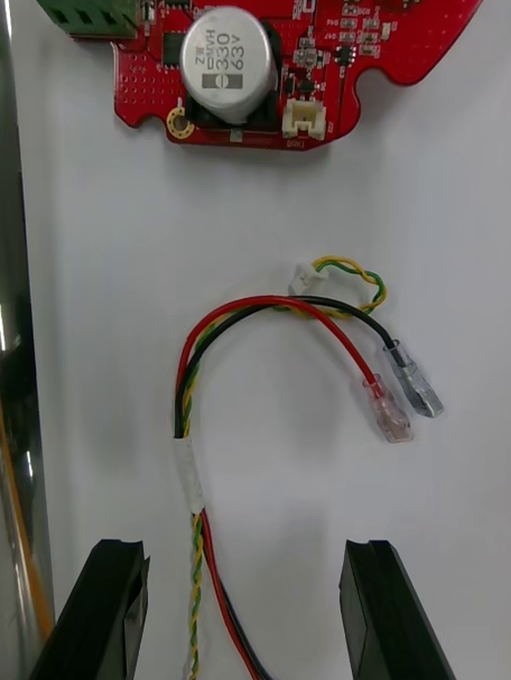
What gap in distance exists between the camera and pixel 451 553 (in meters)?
0.137

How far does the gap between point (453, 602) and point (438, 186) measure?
5.06 inches

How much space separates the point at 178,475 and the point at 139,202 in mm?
74

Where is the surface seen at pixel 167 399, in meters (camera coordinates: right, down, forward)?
(-0.023, 0.016, 0.117)

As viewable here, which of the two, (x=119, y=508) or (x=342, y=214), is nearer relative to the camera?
(x=342, y=214)

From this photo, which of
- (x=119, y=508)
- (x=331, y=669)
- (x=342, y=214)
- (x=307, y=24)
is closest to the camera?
(x=307, y=24)

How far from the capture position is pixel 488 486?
0.130 metres

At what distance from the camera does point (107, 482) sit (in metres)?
0.124

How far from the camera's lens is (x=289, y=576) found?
0.136 meters

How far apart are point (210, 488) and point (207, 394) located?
0.029 metres

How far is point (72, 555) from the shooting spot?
0.131m

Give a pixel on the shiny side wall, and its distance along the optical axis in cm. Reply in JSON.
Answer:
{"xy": [3, 316], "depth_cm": 10.6}

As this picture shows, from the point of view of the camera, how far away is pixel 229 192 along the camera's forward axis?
103 mm

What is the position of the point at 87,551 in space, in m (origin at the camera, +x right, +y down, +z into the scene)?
(-0.050, 0.064, 0.131)

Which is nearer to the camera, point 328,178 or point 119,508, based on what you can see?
point 328,178

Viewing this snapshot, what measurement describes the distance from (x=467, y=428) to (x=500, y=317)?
0.032m

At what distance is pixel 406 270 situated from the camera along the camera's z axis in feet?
0.361

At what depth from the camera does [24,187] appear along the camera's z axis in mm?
101
